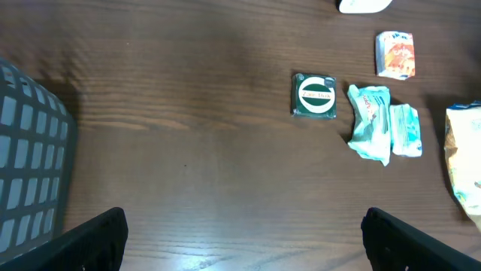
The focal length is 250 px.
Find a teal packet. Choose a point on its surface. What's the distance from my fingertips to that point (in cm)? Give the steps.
Where the fingertips would meet: pixel (239, 222), depth ≈ 9.5 cm
Teal packet: pixel (370, 98), depth ≈ 36.9 cm
Forward = object depth − fingertip depth = 36.9 − 9.5 = 27.4 cm
Right of the fingertips ≈ 19.5 cm
Down from the fingertips ≈ -9.0 cm
Distance = √(forward² + right² + down²) = √(27.4² + 19.5² + (-9.0)²) = 34.8 cm
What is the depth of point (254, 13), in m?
0.404
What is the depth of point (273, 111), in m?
0.380
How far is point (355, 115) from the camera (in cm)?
39.0
